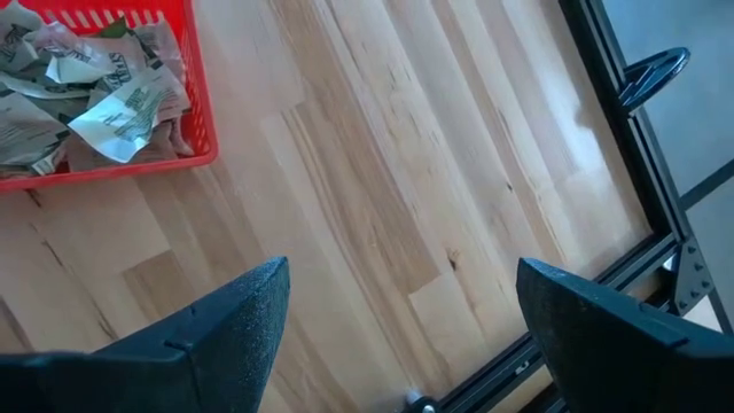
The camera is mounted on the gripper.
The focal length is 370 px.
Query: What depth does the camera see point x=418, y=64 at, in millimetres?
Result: Approx. 309 mm.
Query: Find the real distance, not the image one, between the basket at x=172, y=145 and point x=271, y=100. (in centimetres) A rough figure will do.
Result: Approx. 7 cm.
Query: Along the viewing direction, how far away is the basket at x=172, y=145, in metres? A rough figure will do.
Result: Approx. 0.23 m.
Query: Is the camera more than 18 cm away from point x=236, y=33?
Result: Yes.
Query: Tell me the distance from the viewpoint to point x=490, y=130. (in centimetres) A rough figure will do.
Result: Approx. 33 cm.
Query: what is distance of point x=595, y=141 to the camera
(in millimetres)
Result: Approx. 369 mm.
